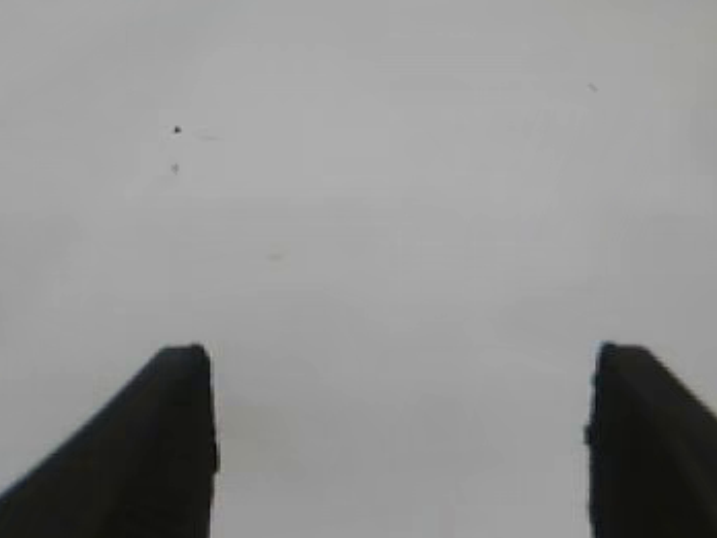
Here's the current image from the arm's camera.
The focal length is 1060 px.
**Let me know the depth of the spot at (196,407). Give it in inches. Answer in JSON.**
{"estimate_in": 4.5}

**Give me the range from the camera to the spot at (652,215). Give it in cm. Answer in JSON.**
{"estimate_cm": 39.6}

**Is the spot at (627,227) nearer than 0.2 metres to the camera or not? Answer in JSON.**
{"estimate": false}

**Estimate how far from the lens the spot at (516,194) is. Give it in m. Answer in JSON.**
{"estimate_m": 0.404}

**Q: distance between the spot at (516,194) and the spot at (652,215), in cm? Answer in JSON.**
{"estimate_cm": 5.1}

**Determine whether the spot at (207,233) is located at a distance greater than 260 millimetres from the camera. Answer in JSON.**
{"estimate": true}

